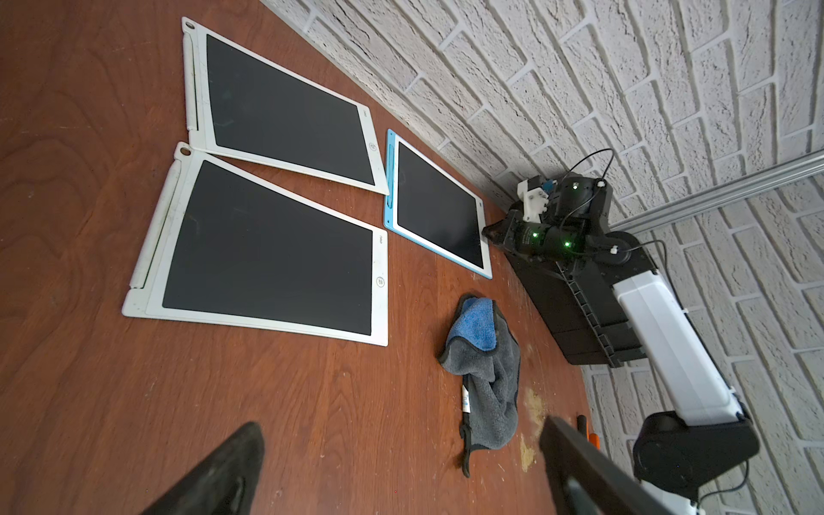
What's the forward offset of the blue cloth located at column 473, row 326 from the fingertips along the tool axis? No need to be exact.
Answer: 30 cm.
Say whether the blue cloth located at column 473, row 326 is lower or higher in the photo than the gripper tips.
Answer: In the photo, the blue cloth located at column 473, row 326 appears higher than the gripper tips.
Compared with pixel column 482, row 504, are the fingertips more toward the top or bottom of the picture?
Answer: The fingertips are closer to the top edge than pixel column 482, row 504.
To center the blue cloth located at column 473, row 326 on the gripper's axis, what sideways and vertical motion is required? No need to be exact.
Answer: The gripper should go 11 cm to the right and 19 cm down.
